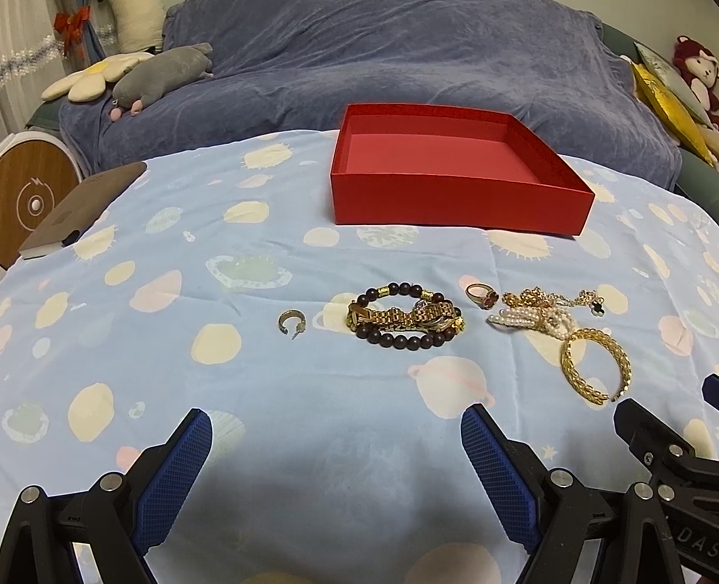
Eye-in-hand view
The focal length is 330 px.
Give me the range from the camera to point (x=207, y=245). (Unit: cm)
26.9 cm.
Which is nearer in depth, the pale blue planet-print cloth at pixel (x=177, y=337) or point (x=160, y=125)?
The pale blue planet-print cloth at pixel (x=177, y=337).
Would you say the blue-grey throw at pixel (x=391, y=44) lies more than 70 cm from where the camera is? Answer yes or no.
Yes.
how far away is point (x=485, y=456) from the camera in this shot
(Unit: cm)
9.1 cm.
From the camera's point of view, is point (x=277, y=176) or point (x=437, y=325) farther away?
Point (x=277, y=176).
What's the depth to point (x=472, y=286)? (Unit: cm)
22.9 cm.
